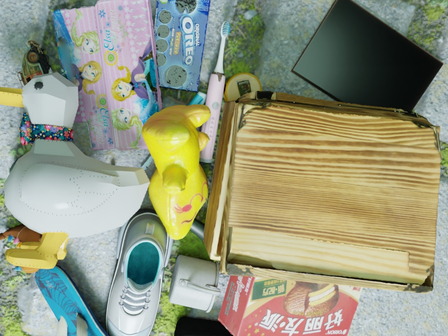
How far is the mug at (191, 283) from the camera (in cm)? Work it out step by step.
Opposite edges: (201, 259), (190, 307)
Physical size parallel to the image plane ≈ 8.1 cm
Size in pixels = sqrt((201 - 190)^2 + (307 - 259)^2) = 49 px
Focal length ≈ 430 px
Distance from the camera = focal length * physical size / size in pixels = 430 * 8.1 / 49 = 71.1 cm
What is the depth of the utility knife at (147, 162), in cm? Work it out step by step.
Opposite edges: (204, 92), (142, 168)
Physical size parallel to the image plane ≈ 16.1 cm
Size in pixels = sqrt((204 - 142)^2 + (168 - 92)^2) = 98 px
Distance from the camera = focal length * physical size / size in pixels = 430 * 16.1 / 98 = 70.6 cm
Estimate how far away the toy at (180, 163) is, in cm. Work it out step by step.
Opposite edges: (178, 104), (174, 239)
Physical size parallel to the image plane ≈ 20.0 cm
Size in pixels = sqrt((178 - 174)^2 + (239 - 104)^2) = 135 px
Distance from the camera = focal length * physical size / size in pixels = 430 * 20.0 / 135 = 63.7 cm
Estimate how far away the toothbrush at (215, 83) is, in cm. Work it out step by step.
Opposite edges: (227, 21), (203, 162)
Physical size parallel to the image plane ≈ 22.7 cm
Size in pixels = sqrt((227 - 203)^2 + (162 - 21)^2) = 143 px
Distance from the camera = focal length * physical size / size in pixels = 430 * 22.7 / 143 = 68.3 cm
